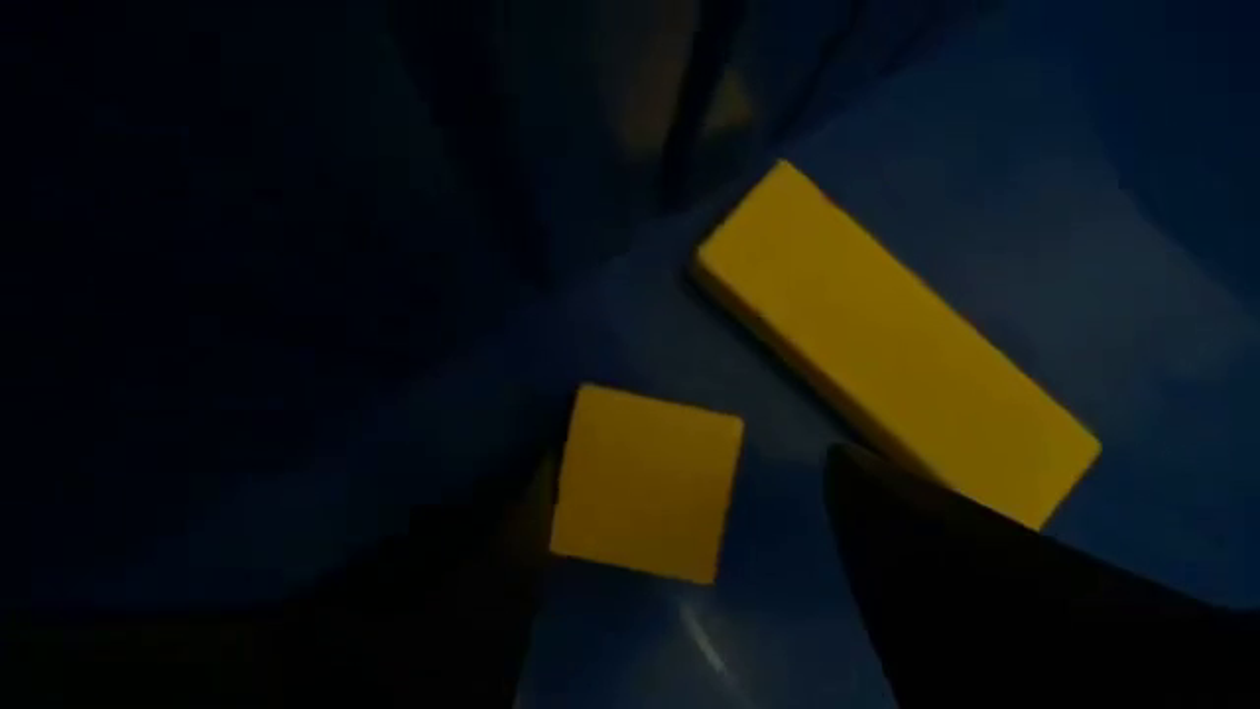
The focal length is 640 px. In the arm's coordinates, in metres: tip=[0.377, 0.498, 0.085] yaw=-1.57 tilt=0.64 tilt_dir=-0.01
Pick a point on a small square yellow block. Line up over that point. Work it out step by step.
Small square yellow block: pixel (646, 483)
Where the gripper would land: (693, 471)
Offset right in the image ≈ -0.008 m
Offset up in the image ≈ -0.002 m
Image right, in the arm's axes = (cos(yaw), sin(yaw)) = (cos(-1.57), sin(-1.57)) = (0.001, -1.000)
Image up, in the arm's axes = (-sin(yaw), cos(yaw)) = (1.000, 0.001)
Move = offset right × image right + offset up × image up = -0.008 × (0.001, -1.000) + (-0.002) × (1.000, 0.001) = (-0.002, 0.008) m
Goal = tip + move = (0.377, 0.498) + (-0.002, 0.008) = (0.375, 0.506) m
Length of the move = √((-0.002)² + 0.008²) = 0.008 m
Lined up before the move (within 0.02 m)? 0.008 < 0.02, so yes
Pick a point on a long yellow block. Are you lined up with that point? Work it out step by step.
Long yellow block: pixel (896, 343)
Where the gripper would land: (693, 471)
Offset right in the image ≈ 0.042 m
Offset up in the image ≈ 0.026 m
Image right, in the arm's axes = (cos(yaw), sin(yaw)) = (cos(-1.57), sin(-1.57)) = (0.001, -1.000)
Image up, in the arm's axes = (-sin(yaw), cos(yaw)) = (1.000, 0.001)
Move = offset right × image right + offset up × image up = 0.042 × (0.001, -1.000) + 0.026 × (1.000, 0.001) = (0.026, -0.042) m
Goal = tip + move = (0.377, 0.498) + (0.026, -0.042) = (0.403, 0.456) m
Length of the move = √(0.026² + (-0.042)²) = 0.049 m
Lined up (within 0.02 m)? 0.049 ≥ 0.02, so no
